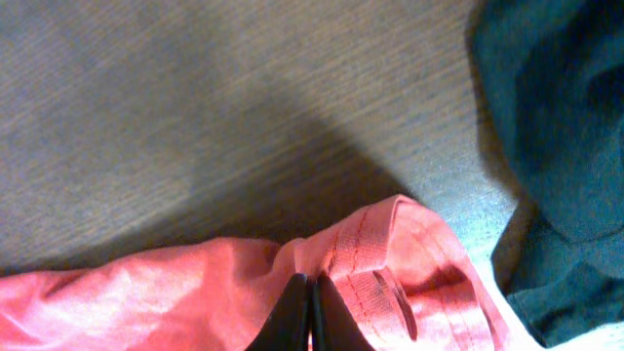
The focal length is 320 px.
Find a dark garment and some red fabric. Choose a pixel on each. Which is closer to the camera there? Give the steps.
Dark garment: pixel (549, 43), depth ≈ 12.8 cm
Red fabric: pixel (185, 297), depth ≈ 16.4 cm
Comparison: 12.8 < 16.4
Closer: dark garment
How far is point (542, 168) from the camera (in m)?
0.125
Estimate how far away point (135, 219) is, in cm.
16.7
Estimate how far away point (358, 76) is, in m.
0.146
